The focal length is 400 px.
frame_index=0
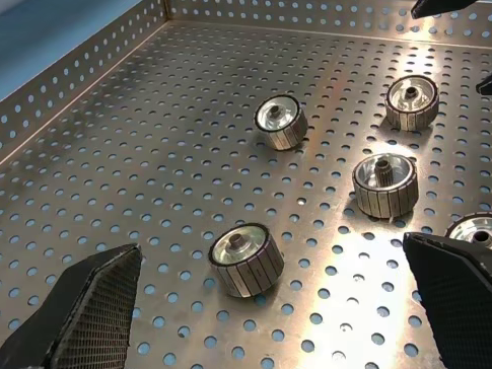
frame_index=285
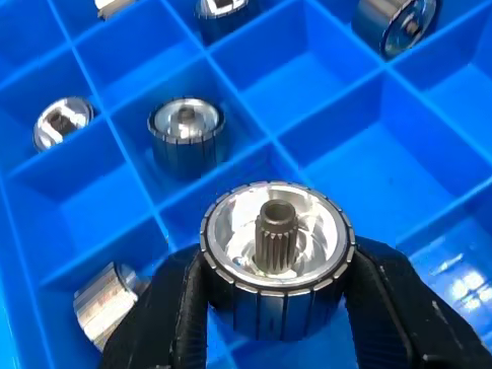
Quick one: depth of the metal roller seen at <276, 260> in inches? Around 3.6 inches.
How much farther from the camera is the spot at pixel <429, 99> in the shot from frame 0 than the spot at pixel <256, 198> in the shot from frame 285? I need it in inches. 8.2 inches.
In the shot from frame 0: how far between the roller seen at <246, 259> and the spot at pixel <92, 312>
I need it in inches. Around 5.5 inches.
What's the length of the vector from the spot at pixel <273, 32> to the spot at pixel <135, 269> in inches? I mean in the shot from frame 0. Around 16.2 inches.
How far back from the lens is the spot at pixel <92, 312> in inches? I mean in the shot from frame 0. Around 2.8 inches.
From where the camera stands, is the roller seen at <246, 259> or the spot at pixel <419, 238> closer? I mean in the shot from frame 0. The spot at pixel <419, 238>.
